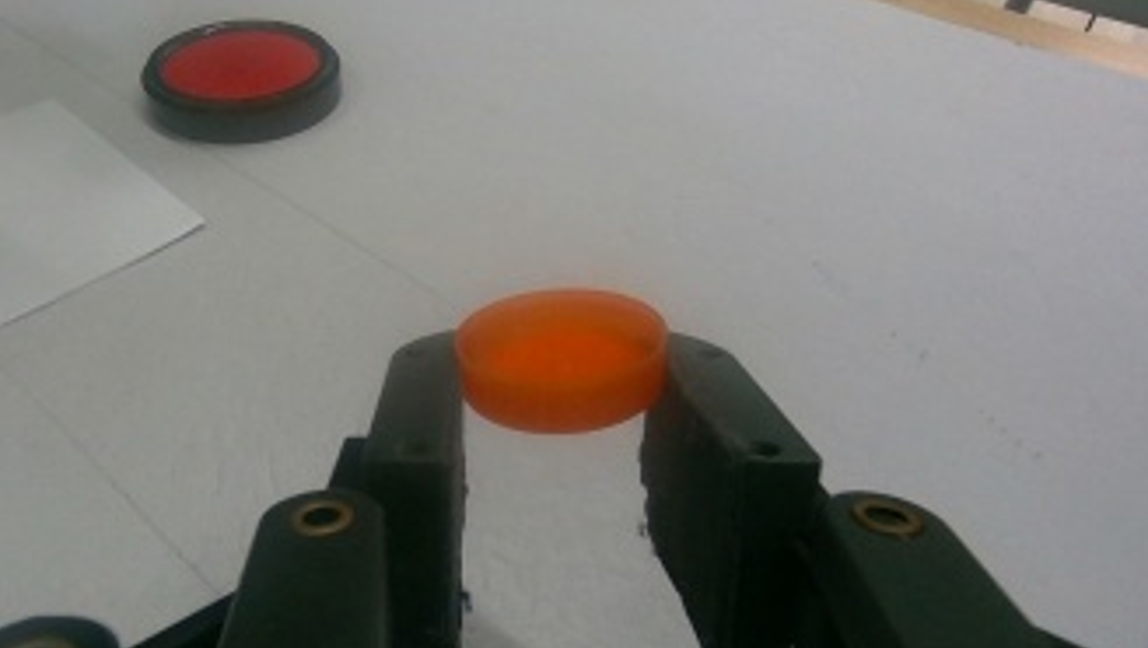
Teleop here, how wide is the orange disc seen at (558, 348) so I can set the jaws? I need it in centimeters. 2.6 cm
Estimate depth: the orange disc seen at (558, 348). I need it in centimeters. 10.4 cm
